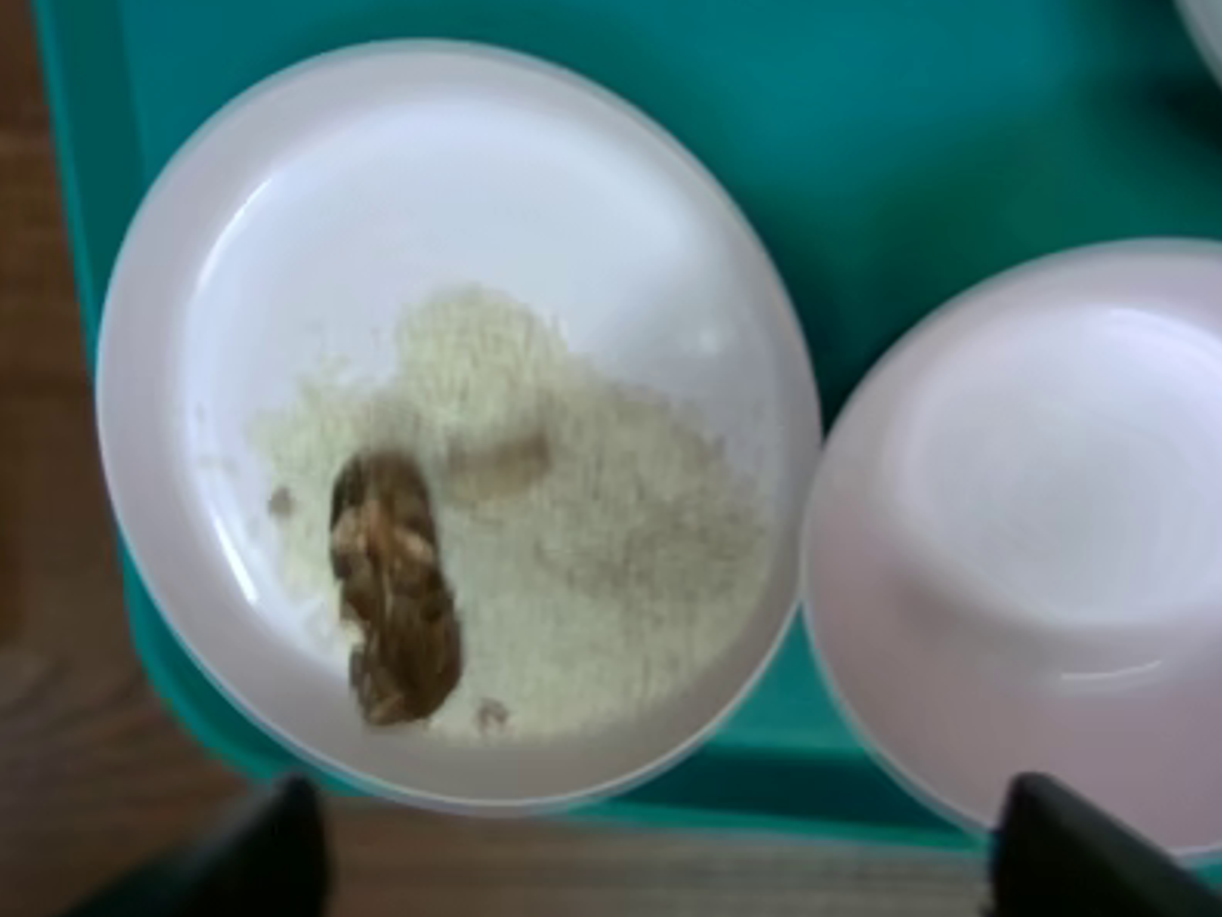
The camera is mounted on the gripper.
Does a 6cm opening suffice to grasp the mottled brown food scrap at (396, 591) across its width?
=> yes
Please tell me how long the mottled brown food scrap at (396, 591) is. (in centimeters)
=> 6.9cm
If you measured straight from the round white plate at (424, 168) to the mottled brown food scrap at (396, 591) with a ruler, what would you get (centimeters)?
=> 10.4cm
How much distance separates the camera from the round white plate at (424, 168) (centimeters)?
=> 24.3cm
